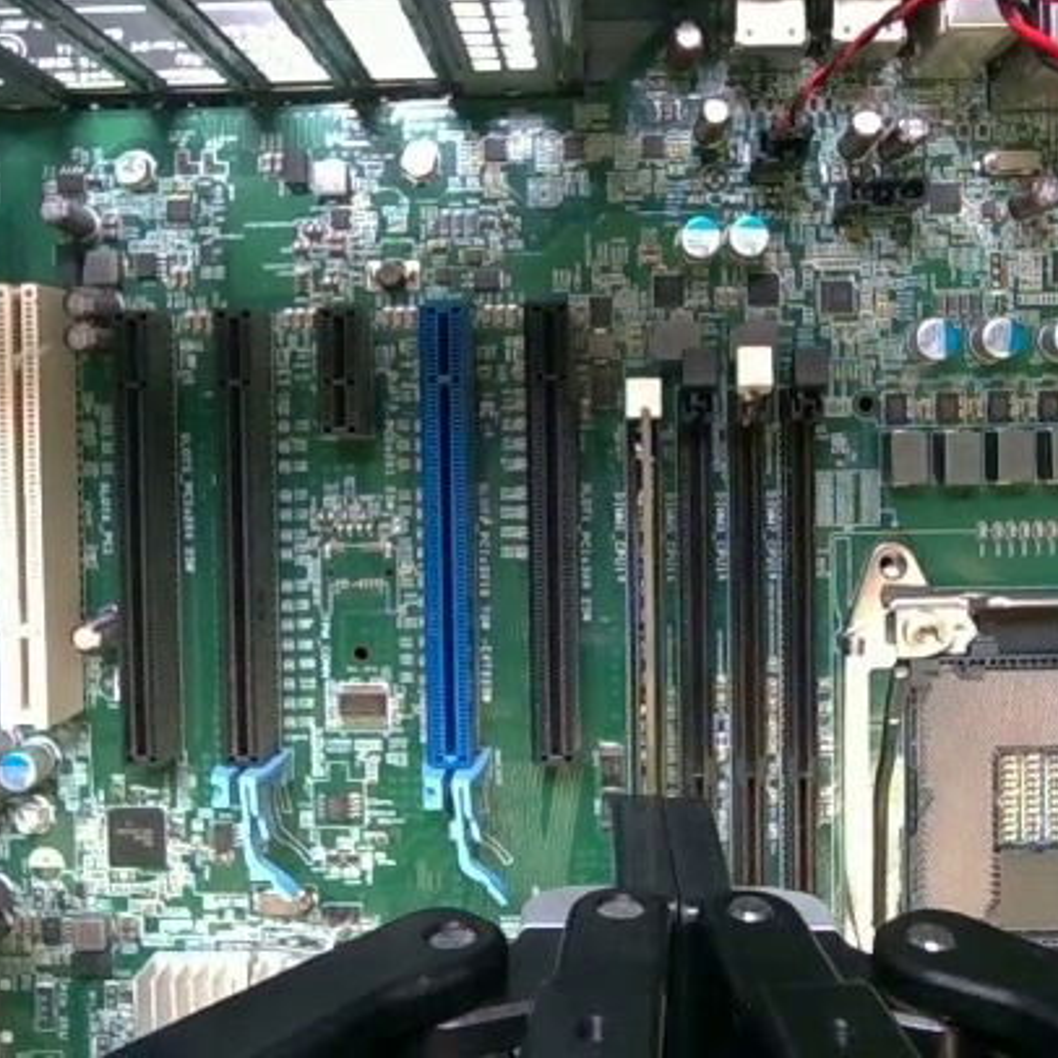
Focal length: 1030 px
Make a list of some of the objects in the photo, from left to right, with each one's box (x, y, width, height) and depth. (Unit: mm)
1. black PCIe slot: [112, 313, 73, 453], 202 mm
2. black PCIe slot: [214, 310, 67, 451], 200 mm
3. black PCIe slot: [524, 300, 57, 464], 199 mm
4. black PCIe slot: [678, 388, 39, 415], 205 mm
5. black PCIe slot: [727, 399, 42, 487], 202 mm
6. black PCIe slot: [782, 391, 39, 500], 196 mm
7. silver blue capacitor: [907, 318, 55, 47], 197 mm
8. silver blue capacitor: [969, 315, 58, 47], 197 mm

